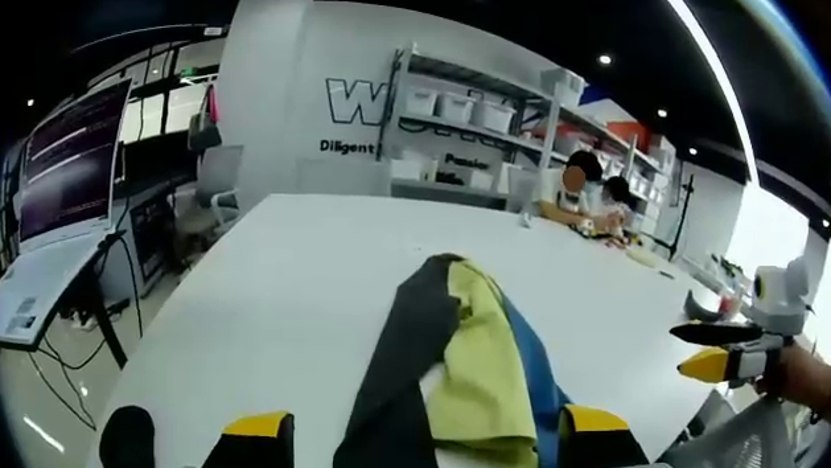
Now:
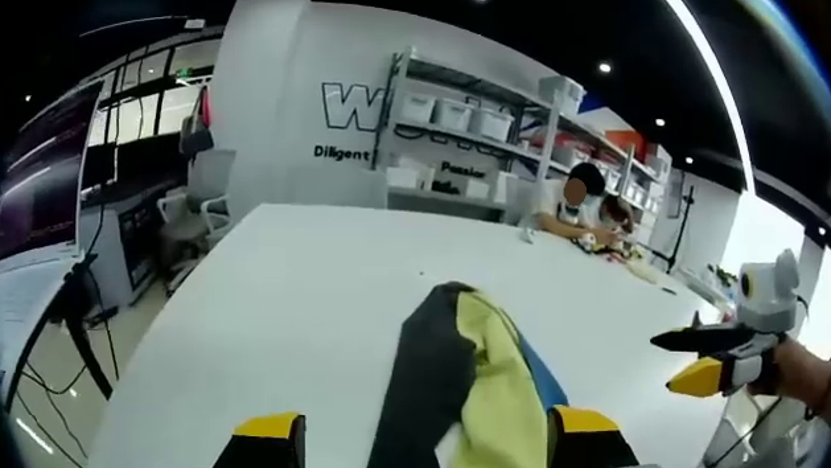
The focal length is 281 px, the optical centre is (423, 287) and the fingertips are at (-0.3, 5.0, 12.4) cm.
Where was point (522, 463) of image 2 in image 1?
[494, 391]
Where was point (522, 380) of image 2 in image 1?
[501, 329]
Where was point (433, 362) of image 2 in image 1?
[423, 315]
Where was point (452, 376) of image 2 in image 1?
[439, 327]
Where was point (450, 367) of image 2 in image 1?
[438, 321]
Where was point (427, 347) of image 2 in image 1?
[419, 305]
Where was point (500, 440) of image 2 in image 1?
[475, 374]
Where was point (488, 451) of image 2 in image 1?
[464, 382]
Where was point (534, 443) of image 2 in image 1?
[506, 376]
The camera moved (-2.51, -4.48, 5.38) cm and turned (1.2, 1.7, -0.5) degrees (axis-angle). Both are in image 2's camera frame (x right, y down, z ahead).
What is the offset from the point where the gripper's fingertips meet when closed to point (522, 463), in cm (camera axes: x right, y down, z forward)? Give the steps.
In image 1: (494, 391)
Lens distortion: too large to triangulate
Estimated depth ≈ 19.5 cm
Right of the camera ≈ 8.4 cm
Down from the camera ≈ 15.0 cm
From the fingertips = (right, down, depth) - fingertips = (8.4, 15.0, 19.5) - (-0.3, 5.0, 12.4) = (8.7, 10.0, 7.1) cm
Between the fingers? no
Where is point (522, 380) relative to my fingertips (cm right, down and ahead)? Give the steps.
In image 1: (501, 329)
Lens distortion: too large to triangulate
Estimated depth ≈ 29.9 cm
Right of the camera ≈ 11.4 cm
Down from the camera ≈ 10.7 cm
From the fingertips = (right, down, depth) - fingertips = (11.4, 10.7, 29.9) - (-0.3, 5.0, 12.4) = (11.7, 5.7, 17.5) cm
Between the fingers? no
